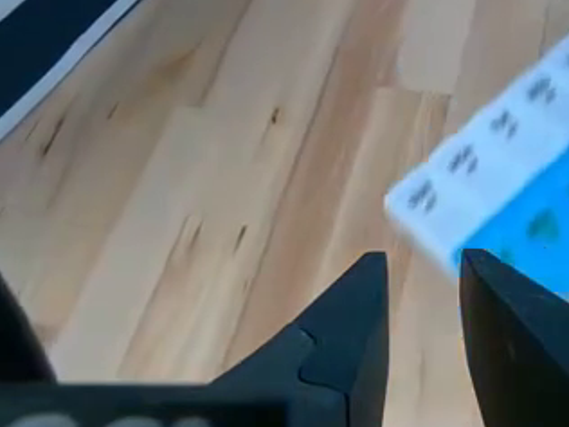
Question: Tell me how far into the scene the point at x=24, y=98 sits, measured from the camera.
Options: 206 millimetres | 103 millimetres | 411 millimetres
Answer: 411 millimetres

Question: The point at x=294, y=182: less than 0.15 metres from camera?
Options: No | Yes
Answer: No

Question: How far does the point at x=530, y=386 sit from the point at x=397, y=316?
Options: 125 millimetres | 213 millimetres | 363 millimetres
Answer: 213 millimetres

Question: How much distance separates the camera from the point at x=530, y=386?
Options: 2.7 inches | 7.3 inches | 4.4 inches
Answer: 2.7 inches

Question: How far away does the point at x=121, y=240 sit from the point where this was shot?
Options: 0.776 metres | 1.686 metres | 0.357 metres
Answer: 0.357 metres

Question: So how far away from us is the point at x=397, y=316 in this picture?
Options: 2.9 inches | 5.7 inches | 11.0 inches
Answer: 11.0 inches

